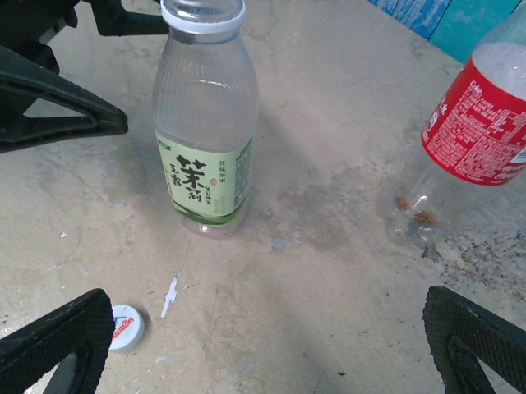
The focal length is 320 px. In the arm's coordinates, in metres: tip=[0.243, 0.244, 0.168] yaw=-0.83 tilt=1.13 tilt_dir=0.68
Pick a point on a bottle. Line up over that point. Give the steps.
Bottle: pixel (205, 88)
Spot straight below the gripper: (241, 379)
Offset right in the image ≈ -0.031 m
Offset up in the image ≈ 0.114 m
Image right, in the arm's axes = (cos(yaw), sin(yaw)) = (cos(-0.83), sin(-0.83)) = (0.675, -0.738)
Image up, in the arm's axes = (-sin(yaw), cos(yaw)) = (0.738, 0.675)
Move = offset right × image right + offset up × image up = -0.031 × (0.675, -0.738) + 0.114 × (0.738, 0.675) = (0.063, 0.100) m
Target = tip + move = (0.243, 0.244) + (0.063, 0.100) = (0.306, 0.344) m
Length of the move = √(0.063² + 0.100²) = 0.118 m
Already lined up (within 0.02 m)? 0.118 ≥ 0.02, so no
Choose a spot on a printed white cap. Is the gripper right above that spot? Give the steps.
Printed white cap: pixel (128, 332)
Spot straight below the gripper: (241, 379)
Offset right in the image ≈ -0.083 m
Offset up in the image ≈ 0.027 m
Image right, in the arm's axes = (cos(yaw), sin(yaw)) = (cos(-0.83), sin(-0.83)) = (0.675, -0.738)
Image up, in the arm's axes = (-sin(yaw), cos(yaw)) = (0.738, 0.675)
Move = offset right × image right + offset up × image up = -0.083 × (0.675, -0.738) + 0.027 × (0.738, 0.675) = (-0.036, 0.079) m
Target = tip + move = (0.243, 0.244) + (-0.036, 0.079) = (0.207, 0.323) m
Length of the move = √((-0.036)² + 0.079²) = 0.087 m
Lined up (within 0.02 m)? 0.087 ≥ 0.02, so no
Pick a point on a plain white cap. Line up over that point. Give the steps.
Plain white cap: pixel (196, 28)
Spot straight below the gripper: (241, 379)
Offset right in the image ≈ -0.036 m
Offset up in the image ≈ 0.115 m
Image right, in the arm's axes = (cos(yaw), sin(yaw)) = (cos(-0.83), sin(-0.83)) = (0.675, -0.738)
Image up, in the arm's axes = (-sin(yaw), cos(yaw)) = (0.738, 0.675)
Move = offset right × image right + offset up × image up = -0.036 × (0.675, -0.738) + 0.115 × (0.738, 0.675) = (0.061, 0.104) m
Target = tip + move = (0.243, 0.244) + (0.061, 0.104) = (0.304, 0.348) m
Length of the move = √(0.061² + 0.104²) = 0.121 m
Already lined up (within 0.02 m)? 0.121 ≥ 0.02, so no
